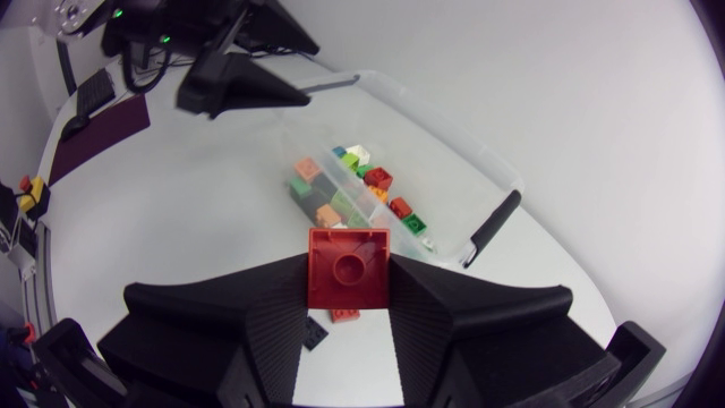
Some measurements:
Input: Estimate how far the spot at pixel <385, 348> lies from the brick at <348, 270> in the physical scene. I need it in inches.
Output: 9.5 in.
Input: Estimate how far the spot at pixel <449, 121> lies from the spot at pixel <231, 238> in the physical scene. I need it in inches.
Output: 13.2 in.
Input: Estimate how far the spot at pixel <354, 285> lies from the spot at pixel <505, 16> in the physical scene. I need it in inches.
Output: 21.2 in.
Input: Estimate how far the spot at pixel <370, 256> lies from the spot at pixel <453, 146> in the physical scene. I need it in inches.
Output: 10.2 in.
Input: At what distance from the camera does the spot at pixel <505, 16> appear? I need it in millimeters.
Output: 345 mm.
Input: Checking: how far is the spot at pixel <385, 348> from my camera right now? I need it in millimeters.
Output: 271 mm.
